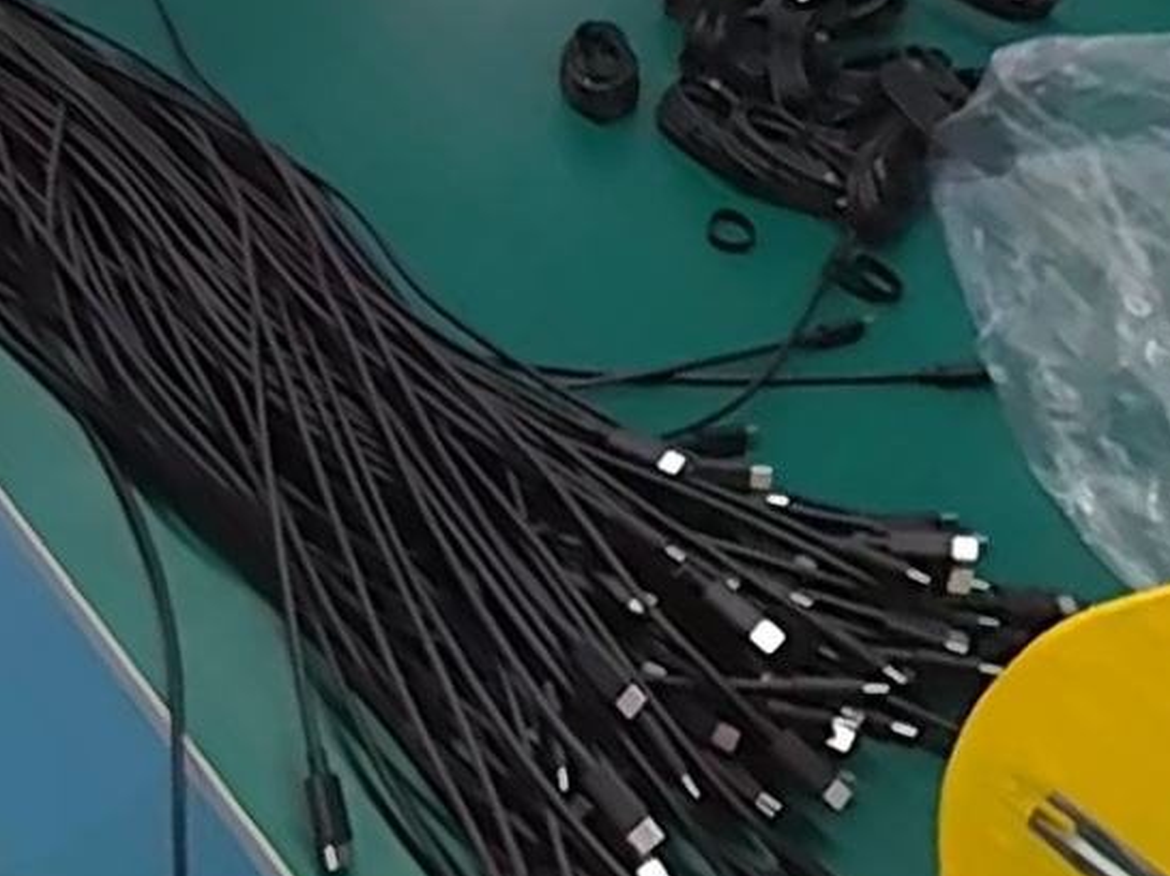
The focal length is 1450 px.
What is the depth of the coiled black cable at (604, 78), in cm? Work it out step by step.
Edge pixels: (601, 20), (601, 125)
Physical size ≈ 5.7 cm
Size in the image = 125 − 20 = 105 px
Depth = focal length × physical size ÷ size in the image = 1450 × 5.7 ÷ 105 = 78.7 cm
